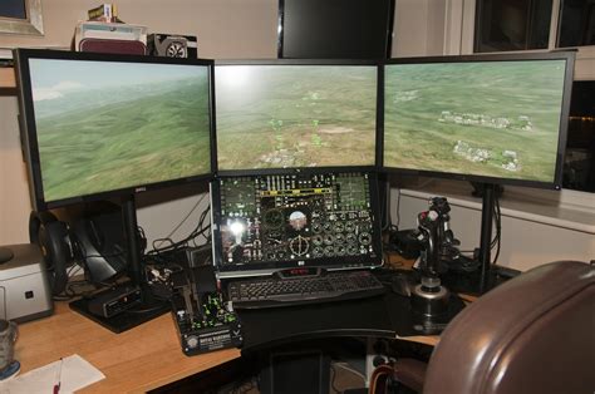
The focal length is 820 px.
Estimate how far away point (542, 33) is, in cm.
282.6
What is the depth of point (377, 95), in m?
2.450
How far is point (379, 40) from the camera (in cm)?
276.3
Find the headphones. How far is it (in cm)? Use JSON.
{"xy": [53, 247], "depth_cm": 226.3}
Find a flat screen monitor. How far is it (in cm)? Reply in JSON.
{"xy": [111, 123], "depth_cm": 215.1}
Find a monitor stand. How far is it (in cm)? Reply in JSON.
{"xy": [136, 282], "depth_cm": 233.9}
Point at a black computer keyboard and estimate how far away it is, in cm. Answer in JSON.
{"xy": [303, 289], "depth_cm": 229.0}
